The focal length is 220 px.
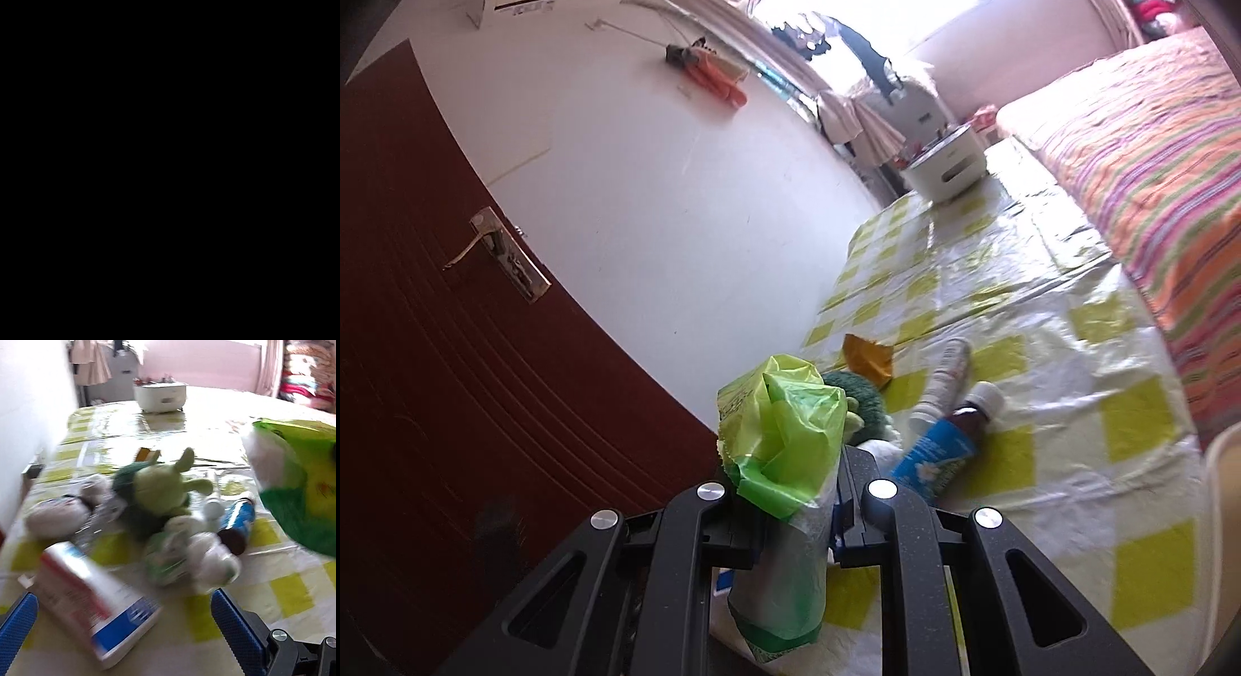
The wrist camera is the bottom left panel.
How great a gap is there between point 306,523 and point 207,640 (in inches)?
5.64

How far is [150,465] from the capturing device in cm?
25.9

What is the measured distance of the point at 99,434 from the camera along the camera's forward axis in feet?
2.008

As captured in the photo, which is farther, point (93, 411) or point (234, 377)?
point (234, 377)

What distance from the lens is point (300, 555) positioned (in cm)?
27.3

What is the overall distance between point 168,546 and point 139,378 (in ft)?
2.510

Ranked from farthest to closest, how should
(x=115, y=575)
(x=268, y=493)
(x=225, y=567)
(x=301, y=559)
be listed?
(x=301, y=559) → (x=115, y=575) → (x=225, y=567) → (x=268, y=493)

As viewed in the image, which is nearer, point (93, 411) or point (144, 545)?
point (144, 545)

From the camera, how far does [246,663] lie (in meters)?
0.068

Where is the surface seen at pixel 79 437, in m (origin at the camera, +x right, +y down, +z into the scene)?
(-0.263, -0.225, 0.605)

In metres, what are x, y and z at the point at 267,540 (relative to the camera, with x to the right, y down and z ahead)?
(0.149, 0.043, 0.293)

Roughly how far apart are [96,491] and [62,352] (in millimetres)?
1453

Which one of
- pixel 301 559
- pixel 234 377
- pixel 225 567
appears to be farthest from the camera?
pixel 234 377

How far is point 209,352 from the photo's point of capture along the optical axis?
2.253 m

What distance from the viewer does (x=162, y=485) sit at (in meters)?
0.245

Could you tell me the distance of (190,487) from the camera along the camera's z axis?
0.247 metres

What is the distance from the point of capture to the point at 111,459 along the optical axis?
1.550ft

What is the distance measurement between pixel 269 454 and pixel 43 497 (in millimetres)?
372

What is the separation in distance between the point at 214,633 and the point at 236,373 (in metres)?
3.134

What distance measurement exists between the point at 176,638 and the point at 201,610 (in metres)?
0.041

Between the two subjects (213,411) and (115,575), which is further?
(213,411)

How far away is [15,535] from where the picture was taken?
27.6cm

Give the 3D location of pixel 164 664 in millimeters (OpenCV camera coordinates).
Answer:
(4, 142, 162)
